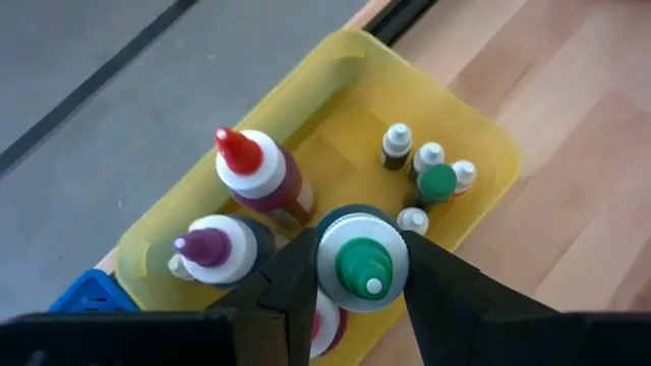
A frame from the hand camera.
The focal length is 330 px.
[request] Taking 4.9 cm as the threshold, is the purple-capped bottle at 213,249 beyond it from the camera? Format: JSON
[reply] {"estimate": true}
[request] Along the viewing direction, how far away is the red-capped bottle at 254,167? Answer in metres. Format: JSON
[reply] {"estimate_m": 0.134}
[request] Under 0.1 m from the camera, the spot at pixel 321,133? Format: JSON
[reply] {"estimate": false}
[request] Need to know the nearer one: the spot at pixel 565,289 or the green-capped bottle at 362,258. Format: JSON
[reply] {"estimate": "green-capped bottle at 362,258"}
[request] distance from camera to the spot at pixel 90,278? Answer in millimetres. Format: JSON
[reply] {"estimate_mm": 172}
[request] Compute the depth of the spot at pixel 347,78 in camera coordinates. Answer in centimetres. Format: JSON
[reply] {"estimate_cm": 22.2}
